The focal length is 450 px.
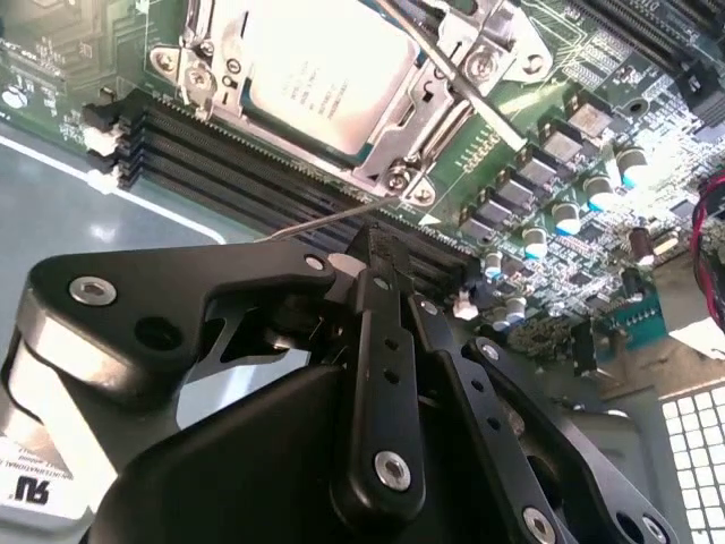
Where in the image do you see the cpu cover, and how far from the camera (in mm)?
(391, 138), 139 mm

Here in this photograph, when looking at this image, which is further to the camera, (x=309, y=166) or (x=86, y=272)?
(x=309, y=166)

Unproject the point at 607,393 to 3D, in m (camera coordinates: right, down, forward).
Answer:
(0.106, 0.053, 0.191)

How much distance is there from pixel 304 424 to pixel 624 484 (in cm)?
6.8

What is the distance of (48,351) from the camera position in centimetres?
6.5

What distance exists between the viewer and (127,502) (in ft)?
0.16

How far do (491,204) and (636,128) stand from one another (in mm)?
46

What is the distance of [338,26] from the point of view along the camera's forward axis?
115 millimetres

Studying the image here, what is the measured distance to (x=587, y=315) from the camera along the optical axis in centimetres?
19.6

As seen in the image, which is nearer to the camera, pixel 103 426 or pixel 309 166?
pixel 103 426

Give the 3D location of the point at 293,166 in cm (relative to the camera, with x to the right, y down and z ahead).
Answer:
(-2.5, -3.8, 16.3)

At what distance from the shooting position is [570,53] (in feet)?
0.38

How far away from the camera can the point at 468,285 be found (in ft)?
0.58

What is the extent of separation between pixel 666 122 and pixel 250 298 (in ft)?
0.40

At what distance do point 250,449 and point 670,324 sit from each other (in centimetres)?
15.0

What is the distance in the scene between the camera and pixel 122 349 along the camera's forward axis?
63 mm

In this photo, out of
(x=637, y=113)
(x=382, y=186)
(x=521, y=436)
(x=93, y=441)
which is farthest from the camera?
(x=382, y=186)

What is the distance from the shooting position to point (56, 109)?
0.536 feet
